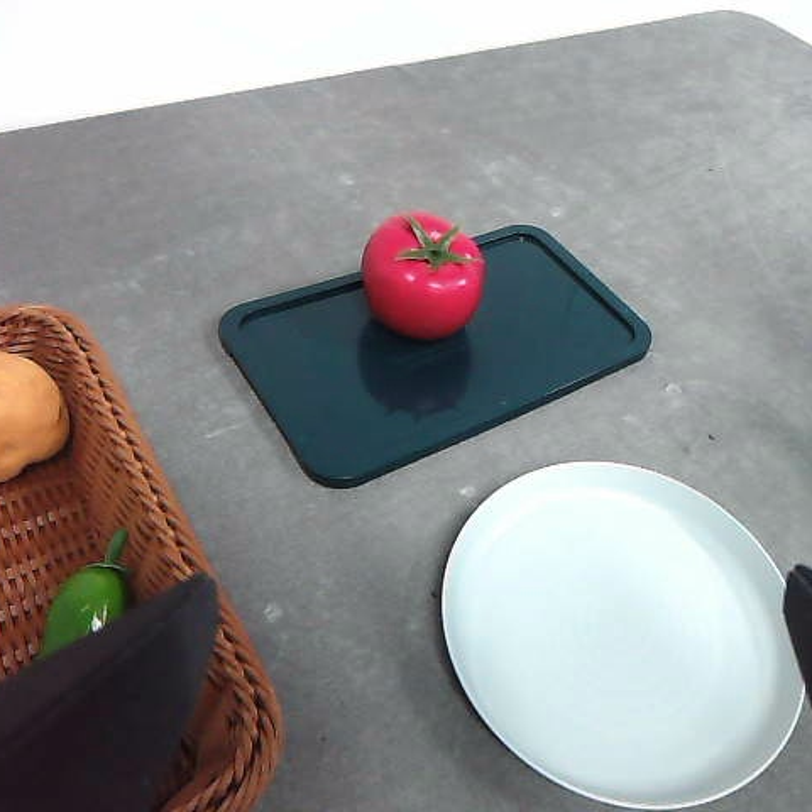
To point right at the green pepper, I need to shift 17.4 centimeters left and 11.8 centimeters down.
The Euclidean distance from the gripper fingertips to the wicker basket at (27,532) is 35.0 centimeters.
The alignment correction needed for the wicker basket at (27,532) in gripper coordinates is 23.6 centimeters left and 12.0 centimeters down.
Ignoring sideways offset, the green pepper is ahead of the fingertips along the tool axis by 17.3 centimeters.
